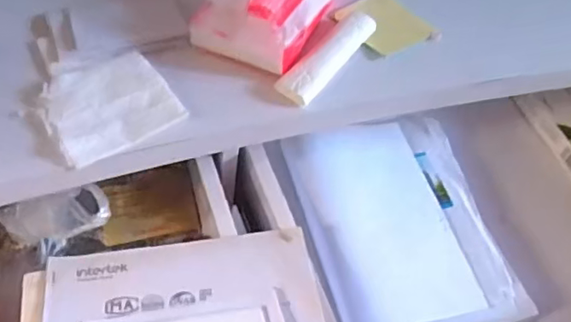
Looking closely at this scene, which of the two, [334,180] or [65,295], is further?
[334,180]

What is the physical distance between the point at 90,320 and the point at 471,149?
45.5 cm

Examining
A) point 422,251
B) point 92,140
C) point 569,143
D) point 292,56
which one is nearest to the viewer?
point 92,140

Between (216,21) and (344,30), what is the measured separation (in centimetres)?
11.7

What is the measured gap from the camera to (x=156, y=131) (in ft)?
1.464

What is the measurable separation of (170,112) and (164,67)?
0.048 meters

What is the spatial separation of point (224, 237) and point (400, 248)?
0.169m

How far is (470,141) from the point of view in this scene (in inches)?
26.60

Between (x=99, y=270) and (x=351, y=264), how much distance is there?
21.8 centimetres

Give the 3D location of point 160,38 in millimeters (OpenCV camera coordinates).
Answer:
(-109, -107, 501)

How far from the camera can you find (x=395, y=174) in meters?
0.583

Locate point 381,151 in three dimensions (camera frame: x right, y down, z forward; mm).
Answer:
(98, -9, 594)

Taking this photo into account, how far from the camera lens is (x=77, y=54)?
0.476 m

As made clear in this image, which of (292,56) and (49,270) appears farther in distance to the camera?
(292,56)

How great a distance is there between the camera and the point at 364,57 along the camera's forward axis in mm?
524

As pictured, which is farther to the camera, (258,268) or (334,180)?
(334,180)

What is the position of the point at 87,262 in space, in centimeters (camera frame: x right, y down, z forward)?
(-16.0, 8.2, 45.7)

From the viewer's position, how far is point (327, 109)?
19.39 inches

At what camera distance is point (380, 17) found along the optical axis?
0.548 metres

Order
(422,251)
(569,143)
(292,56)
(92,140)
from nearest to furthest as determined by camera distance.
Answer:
(92,140)
(292,56)
(422,251)
(569,143)

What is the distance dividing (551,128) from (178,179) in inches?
16.39

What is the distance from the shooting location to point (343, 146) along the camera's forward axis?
1.906 feet

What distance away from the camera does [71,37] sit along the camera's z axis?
0.487 metres
